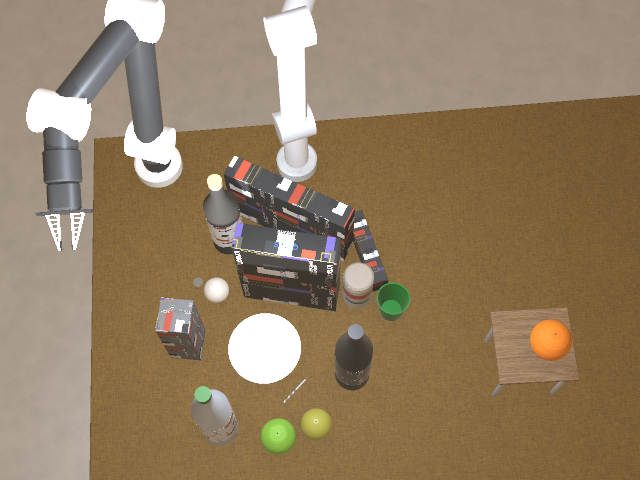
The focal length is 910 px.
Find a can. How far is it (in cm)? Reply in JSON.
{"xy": [357, 285], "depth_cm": 193.9}
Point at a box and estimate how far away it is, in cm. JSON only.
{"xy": [288, 204], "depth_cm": 194.4}
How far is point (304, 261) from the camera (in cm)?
179.6
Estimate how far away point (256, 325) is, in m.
2.02
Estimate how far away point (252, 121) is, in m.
2.94
